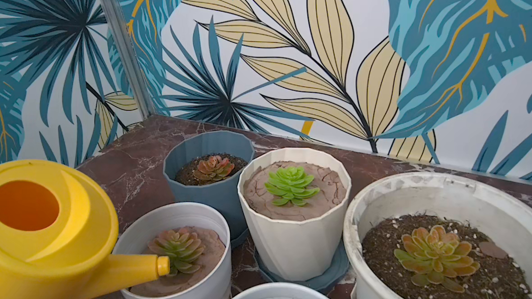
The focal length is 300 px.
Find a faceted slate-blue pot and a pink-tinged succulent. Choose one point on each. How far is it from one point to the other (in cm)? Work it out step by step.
Faceted slate-blue pot: pixel (217, 194), depth ~ 39.9 cm
Pink-tinged succulent: pixel (434, 256), depth ~ 27.4 cm
Gap across the image ~ 21.0 cm
Depth gap = 39.9 - 27.4 = 12.5 cm
Straight-line distance = sqrt(gap across the image**2 + depth gap**2) = sqrt(21.0**2 + 12.5**2) = 24.4 cm
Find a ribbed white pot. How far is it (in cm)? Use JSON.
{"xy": [457, 198], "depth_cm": 31.4}
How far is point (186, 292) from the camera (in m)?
0.298
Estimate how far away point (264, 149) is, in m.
0.671
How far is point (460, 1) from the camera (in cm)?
44.5
